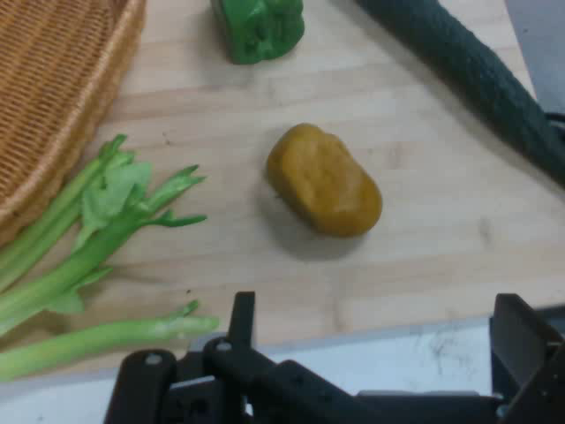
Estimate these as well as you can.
Q1. Not the pixel distance, the real one: how far is the long dark green cucumber at pixel 476,70 from the glossy green bell pepper at pixel 259,28? Answer in cm. Reply in plain English.
A1. My estimate is 17.0 centimetres.

Q2. how far is it the pale green celery stalks at pixel 88,256 to the brown-yellow rounded potato at pixel 324,179
Answer in cm. Reply in plain English.
A2. Roughly 16.5 centimetres.

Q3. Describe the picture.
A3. A robot gripper is above a light wooden board with a potato, celery, a green pepper and a cucumber on it, beside a wicker basket.

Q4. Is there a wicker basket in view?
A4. Yes, there is.

Q5. From the camera, how far is the glossy green bell pepper at pixel 259,28? Answer in cm. Reply in plain English.
A5. The glossy green bell pepper at pixel 259,28 sits about 40.8 centimetres away.

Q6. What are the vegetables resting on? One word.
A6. Board

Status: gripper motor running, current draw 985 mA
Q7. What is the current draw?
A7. 985 mA

Q8. Please give distance of pixel 289,250 from pixel 369,247. Answer in cm. Reply in plain English.
A8. Straight line: 6.0 centimetres.

